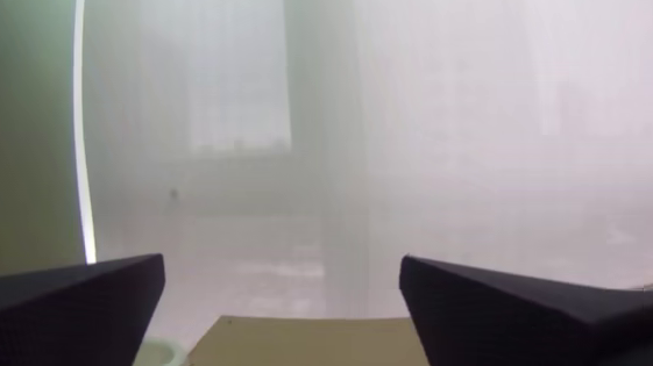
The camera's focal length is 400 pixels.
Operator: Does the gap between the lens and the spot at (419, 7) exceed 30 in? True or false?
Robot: False
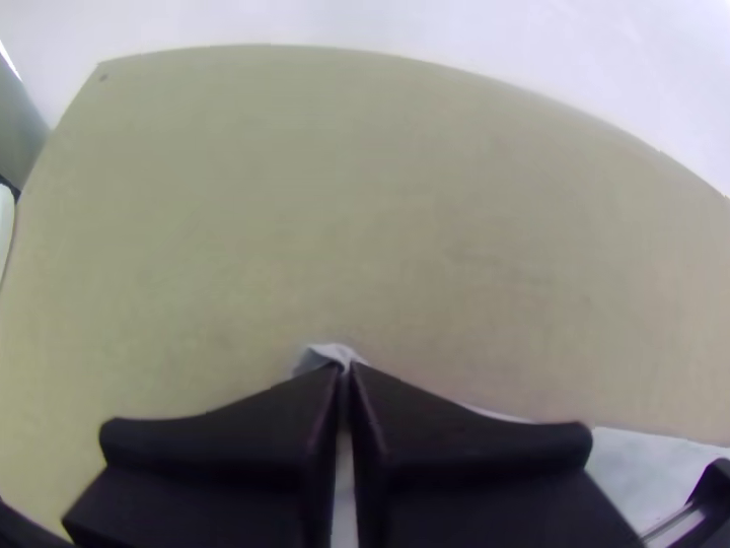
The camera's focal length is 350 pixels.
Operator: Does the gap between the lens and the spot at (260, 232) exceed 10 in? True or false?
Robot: False
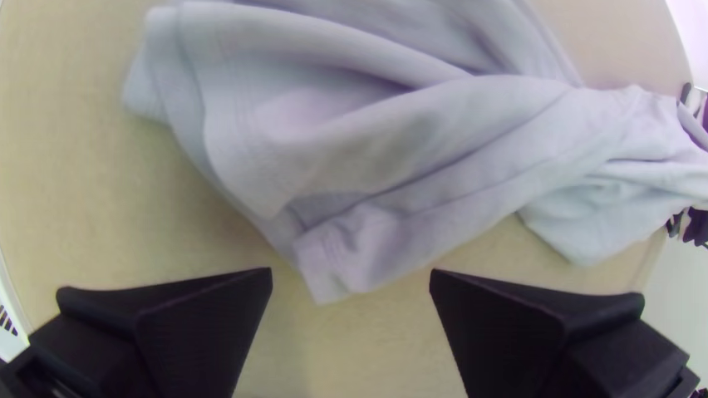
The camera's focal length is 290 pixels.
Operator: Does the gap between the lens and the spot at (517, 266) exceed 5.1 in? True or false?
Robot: True
